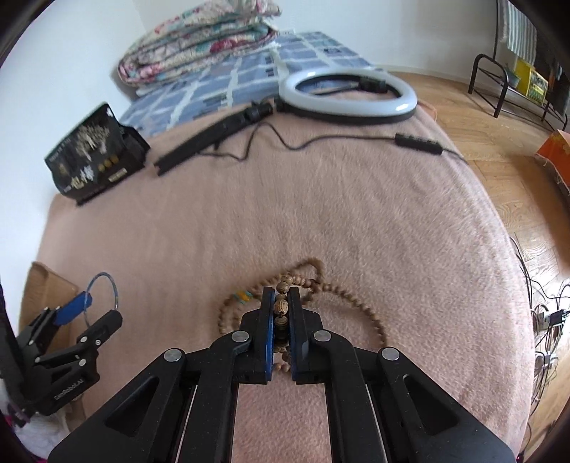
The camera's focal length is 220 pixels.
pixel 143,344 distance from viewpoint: 17 centimetres
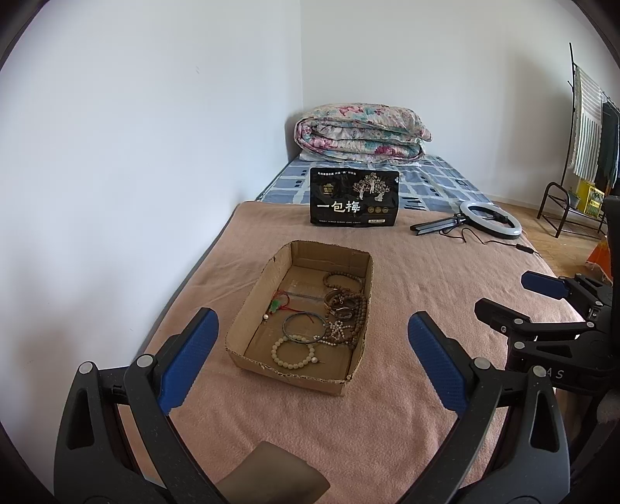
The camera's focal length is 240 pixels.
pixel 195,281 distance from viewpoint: 45 centimetres
